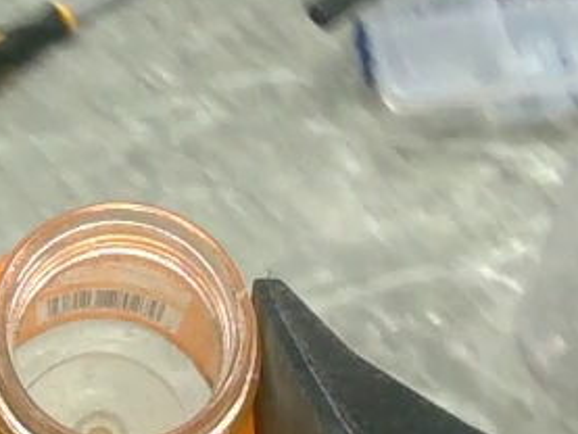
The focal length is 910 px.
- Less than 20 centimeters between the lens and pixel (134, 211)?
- Yes
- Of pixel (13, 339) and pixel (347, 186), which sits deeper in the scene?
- Pixel (347, 186) lies farther out.
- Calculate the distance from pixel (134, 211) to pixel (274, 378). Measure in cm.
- roughly 3.8 centimeters
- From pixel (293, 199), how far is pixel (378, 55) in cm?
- Estimated: 8.6 centimeters.
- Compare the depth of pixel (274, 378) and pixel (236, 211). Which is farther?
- Farther: pixel (236, 211)
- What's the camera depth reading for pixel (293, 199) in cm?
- 48.4 centimeters.
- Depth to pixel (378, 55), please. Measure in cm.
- 47.4 centimeters, roughly.
